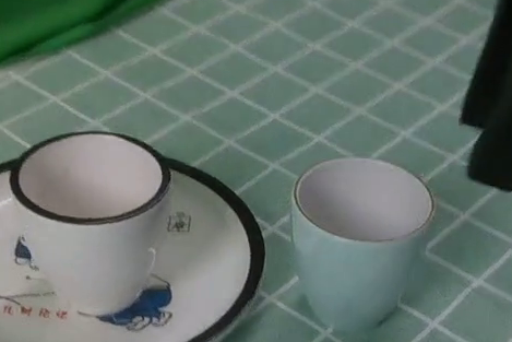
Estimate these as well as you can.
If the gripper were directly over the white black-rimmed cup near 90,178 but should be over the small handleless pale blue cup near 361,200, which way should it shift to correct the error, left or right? Right
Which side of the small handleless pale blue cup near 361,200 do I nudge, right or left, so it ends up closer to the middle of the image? Right
